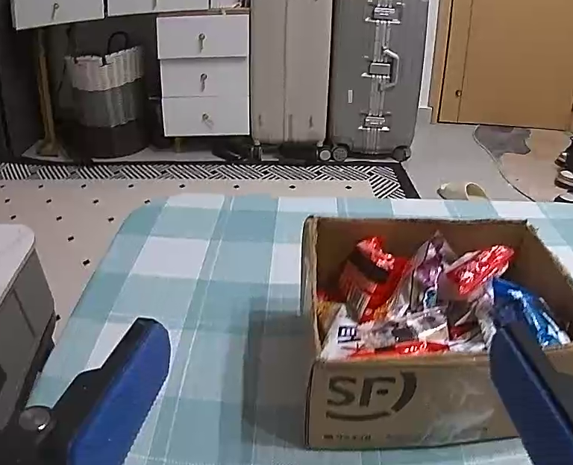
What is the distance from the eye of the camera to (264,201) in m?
0.733

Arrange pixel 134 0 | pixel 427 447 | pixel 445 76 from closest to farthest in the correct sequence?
pixel 427 447 < pixel 134 0 < pixel 445 76

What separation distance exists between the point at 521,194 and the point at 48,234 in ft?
6.679

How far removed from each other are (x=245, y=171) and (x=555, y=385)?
6.592 feet

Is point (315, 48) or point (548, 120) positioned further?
point (548, 120)

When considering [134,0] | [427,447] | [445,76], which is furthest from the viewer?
[445,76]

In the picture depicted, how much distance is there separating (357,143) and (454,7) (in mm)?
1158

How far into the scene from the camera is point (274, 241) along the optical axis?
2.092 feet

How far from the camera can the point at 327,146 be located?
84.61 inches

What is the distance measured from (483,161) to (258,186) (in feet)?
3.860

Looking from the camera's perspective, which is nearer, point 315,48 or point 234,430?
point 234,430

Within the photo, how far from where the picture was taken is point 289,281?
1.844 feet

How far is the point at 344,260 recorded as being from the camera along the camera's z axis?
18.08 inches

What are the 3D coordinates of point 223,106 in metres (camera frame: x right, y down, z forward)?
(-0.303, -0.589, 2.084)

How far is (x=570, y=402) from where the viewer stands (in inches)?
3.22

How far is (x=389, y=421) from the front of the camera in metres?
0.338

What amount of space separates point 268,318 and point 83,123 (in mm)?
1984

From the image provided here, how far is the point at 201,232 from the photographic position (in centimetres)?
65.2

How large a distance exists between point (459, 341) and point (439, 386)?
69mm

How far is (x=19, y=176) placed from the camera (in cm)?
205.5

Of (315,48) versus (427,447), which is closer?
(427,447)

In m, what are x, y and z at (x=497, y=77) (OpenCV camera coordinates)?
(1.330, -0.985, 2.572)

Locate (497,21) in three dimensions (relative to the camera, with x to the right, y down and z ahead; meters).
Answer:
(1.276, -1.289, 2.380)
